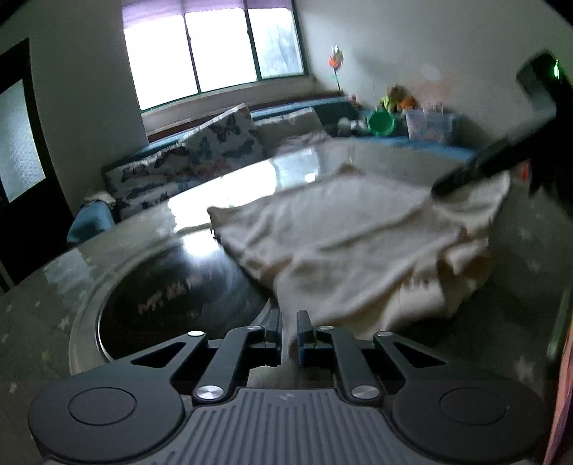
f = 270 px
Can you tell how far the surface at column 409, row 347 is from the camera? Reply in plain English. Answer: The surface at column 409, row 347 is at a depth of 3.4 in.
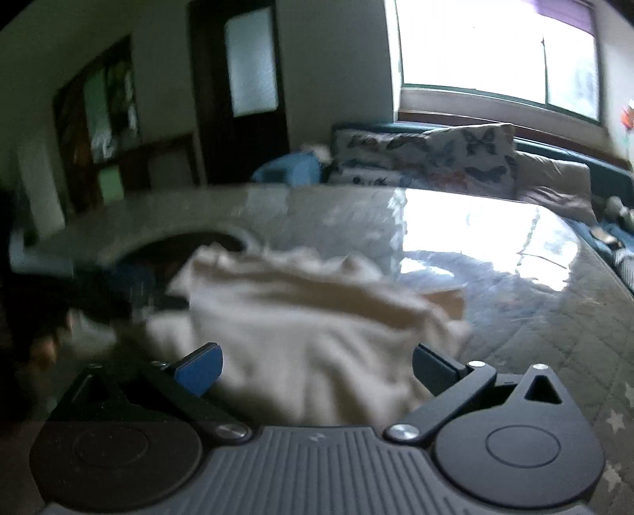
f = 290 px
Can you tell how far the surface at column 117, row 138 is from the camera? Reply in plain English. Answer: The surface at column 117, row 138 is at a depth of 80.2 in.
